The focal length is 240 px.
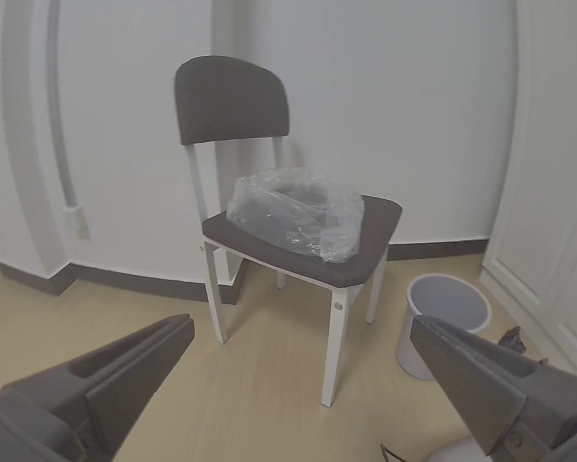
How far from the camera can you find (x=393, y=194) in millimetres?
983

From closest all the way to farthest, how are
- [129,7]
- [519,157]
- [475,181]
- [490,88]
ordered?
1. [129,7]
2. [519,157]
3. [490,88]
4. [475,181]

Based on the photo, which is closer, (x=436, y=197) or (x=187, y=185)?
(x=187, y=185)

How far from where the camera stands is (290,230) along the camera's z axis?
395mm

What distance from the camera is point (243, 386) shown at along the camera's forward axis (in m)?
0.61

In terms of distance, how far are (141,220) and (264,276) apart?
546mm

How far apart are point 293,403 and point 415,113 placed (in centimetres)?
106.9

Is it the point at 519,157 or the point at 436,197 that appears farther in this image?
the point at 436,197

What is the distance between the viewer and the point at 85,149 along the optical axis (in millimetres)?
668

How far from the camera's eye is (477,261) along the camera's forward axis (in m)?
1.05

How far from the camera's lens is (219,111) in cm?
49.3

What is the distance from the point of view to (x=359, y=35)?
0.70m

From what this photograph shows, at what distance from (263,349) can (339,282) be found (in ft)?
1.62

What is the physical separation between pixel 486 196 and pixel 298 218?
110.0 cm

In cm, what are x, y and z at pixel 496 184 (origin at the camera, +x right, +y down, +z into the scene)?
(101.5, -19.7, 93.2)

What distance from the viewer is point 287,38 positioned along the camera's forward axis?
0.72 metres

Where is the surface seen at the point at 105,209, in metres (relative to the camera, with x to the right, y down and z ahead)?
(-0.671, -0.061, 0.768)

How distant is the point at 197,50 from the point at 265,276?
2.884 ft

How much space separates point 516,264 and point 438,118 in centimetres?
65.5

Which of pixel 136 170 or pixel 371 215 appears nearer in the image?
pixel 371 215

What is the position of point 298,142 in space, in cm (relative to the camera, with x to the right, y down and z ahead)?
(3.8, -34.3, 90.4)

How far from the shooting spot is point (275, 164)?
30.35 inches

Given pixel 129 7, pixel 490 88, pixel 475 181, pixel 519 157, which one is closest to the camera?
pixel 129 7
